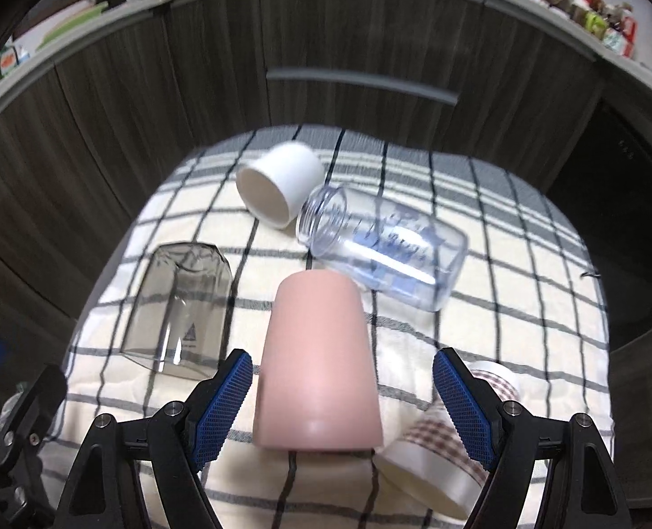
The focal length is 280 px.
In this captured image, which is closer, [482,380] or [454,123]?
[482,380]

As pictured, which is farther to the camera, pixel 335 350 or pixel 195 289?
pixel 195 289

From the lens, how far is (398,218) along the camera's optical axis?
18.2cm

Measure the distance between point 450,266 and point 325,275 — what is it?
3.22 inches

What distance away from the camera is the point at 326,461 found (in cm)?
15.3

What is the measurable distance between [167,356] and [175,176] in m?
0.25

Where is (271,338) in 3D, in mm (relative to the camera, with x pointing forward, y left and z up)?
(151, 31, -42)

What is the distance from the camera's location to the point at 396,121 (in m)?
0.76

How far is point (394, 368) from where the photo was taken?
190 mm

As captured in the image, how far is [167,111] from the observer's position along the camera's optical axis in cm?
79.3

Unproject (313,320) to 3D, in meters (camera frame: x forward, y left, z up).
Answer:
(0.145, 0.007, -0.030)

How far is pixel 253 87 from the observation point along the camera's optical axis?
770 mm

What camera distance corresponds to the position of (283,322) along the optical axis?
0.15m

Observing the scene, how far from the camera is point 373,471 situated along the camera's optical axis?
0.477ft

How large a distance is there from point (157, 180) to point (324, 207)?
3.252 feet

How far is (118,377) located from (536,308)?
0.40m
